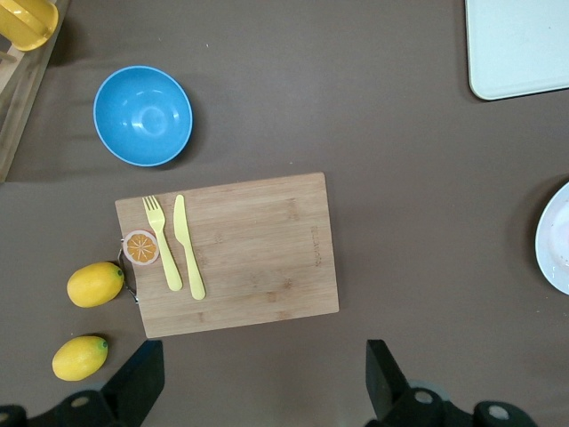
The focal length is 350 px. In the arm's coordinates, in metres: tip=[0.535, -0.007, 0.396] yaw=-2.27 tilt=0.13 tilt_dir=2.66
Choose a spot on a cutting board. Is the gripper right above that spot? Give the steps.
Cutting board: at (250, 259)
Going straight down, the gripper lands at: (273, 203)
Offset right in the picture ≈ -0.040 m
Offset up in the picture ≈ -0.091 m
Picture right, in the arm's axes = (cos(yaw), sin(yaw)) = (cos(-2.27), sin(-2.27)) = (-0.644, -0.765)
Picture up, in the arm's axes = (-sin(yaw), cos(yaw)) = (0.765, -0.644)
Move = offset right · picture right + offset up · picture up = -0.040 · (-0.644, -0.765) + (-0.091) · (0.765, -0.644) = (-0.044, 0.089) m
Goal = tip + move = (0.535, -0.007) + (-0.044, 0.089) = (0.491, 0.082) m
Length of the move = √((-0.044)² + 0.089²) = 0.099 m
Lined up (within 0.02 m)? 0.099 ≥ 0.02, so no
